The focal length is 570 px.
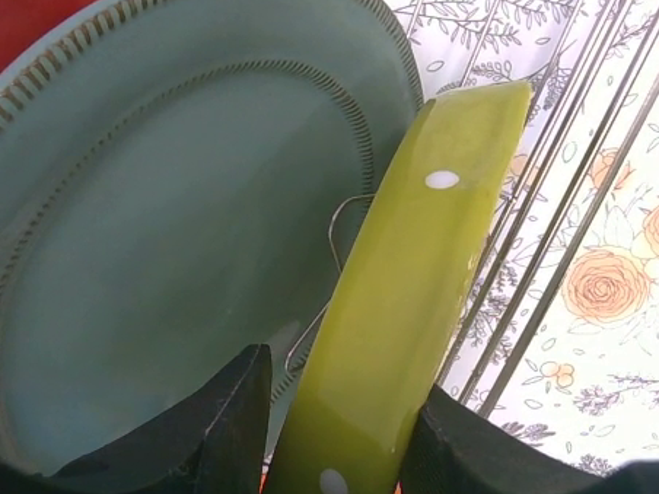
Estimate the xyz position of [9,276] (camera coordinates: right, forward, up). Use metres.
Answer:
(-0.074, 0.131, -0.007)

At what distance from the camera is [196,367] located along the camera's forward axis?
222 mm

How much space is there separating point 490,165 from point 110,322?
0.382 feet

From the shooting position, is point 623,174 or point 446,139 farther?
point 623,174

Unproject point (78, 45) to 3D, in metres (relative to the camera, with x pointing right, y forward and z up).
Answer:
(-0.049, 0.114, 0.039)

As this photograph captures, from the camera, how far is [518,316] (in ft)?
0.95

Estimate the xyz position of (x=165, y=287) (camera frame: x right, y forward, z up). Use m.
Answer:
(-0.053, 0.185, -0.013)

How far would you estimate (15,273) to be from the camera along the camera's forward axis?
132 mm

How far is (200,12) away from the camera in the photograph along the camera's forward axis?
134mm

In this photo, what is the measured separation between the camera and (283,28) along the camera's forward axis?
0.16 m

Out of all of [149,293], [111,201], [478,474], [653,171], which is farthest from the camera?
[653,171]

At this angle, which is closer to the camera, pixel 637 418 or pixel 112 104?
pixel 112 104

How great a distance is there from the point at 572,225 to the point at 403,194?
173 millimetres

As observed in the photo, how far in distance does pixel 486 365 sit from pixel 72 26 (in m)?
0.25

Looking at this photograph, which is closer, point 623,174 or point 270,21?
point 270,21

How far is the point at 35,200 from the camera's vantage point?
0.13m

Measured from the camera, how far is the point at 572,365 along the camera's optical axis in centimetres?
28.9

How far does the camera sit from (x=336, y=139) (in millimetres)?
216

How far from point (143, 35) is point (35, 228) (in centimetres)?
5.0

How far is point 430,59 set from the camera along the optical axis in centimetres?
27.0

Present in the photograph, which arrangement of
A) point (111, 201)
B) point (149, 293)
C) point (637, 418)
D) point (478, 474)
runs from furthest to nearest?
point (637, 418) > point (149, 293) > point (111, 201) > point (478, 474)

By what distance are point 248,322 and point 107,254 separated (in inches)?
3.59

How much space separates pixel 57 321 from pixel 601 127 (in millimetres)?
233
